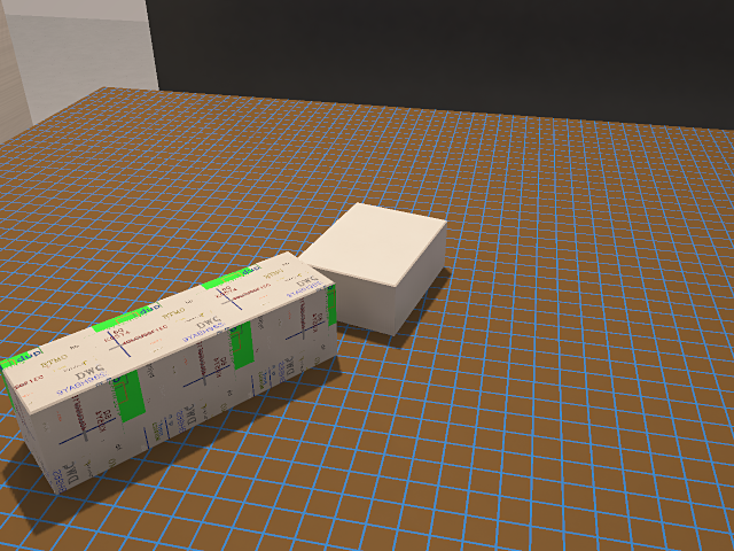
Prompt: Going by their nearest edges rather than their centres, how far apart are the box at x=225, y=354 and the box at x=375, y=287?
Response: about 10mm

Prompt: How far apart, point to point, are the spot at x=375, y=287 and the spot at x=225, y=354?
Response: about 98mm

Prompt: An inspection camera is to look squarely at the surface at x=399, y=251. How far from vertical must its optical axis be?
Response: about 0 degrees

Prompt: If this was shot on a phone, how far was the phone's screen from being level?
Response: about 58 degrees

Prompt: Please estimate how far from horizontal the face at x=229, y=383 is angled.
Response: about 90 degrees

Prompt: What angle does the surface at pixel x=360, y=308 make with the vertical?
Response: about 0 degrees

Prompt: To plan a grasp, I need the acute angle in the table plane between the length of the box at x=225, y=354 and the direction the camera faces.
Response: about 50 degrees

